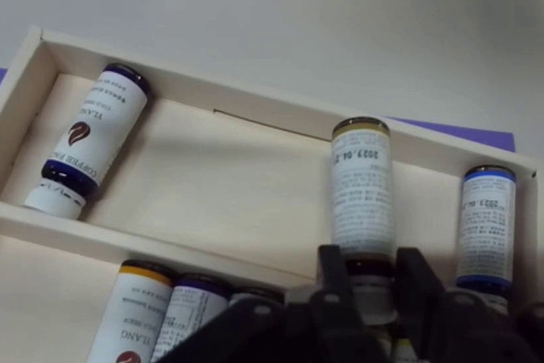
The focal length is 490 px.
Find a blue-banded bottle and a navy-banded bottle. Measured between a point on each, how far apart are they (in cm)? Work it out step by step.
Blue-banded bottle: at (486, 226), depth ≈ 22.5 cm
Navy-banded bottle: at (99, 127), depth ≈ 21.4 cm
Offset in the image plane ≈ 18.1 cm
Depth offset = 22.5 - 21.4 = 1.1 cm
Total distance = sqrt(offset in the image plane^2 + depth offset^2) = sqrt(18.1^2 + 1.1^2) = 18.1 cm
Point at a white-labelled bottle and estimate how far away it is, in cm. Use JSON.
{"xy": [363, 190], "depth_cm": 18.1}
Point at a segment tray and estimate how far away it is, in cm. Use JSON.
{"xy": [254, 103], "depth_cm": 23.9}
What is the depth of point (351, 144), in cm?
19.0
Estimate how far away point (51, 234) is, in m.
0.202
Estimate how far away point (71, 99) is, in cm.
24.1
